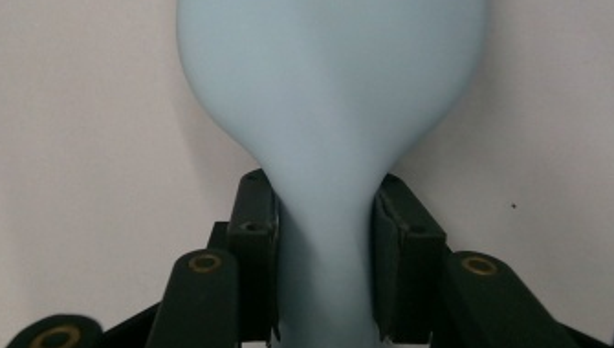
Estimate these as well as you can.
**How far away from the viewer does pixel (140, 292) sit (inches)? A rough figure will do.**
5

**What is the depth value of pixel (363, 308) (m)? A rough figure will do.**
0.08

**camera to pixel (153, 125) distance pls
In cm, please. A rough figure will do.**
13

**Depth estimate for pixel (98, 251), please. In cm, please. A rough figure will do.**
12

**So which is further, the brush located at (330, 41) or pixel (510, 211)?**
pixel (510, 211)

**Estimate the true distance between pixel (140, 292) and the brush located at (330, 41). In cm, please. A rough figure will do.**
9

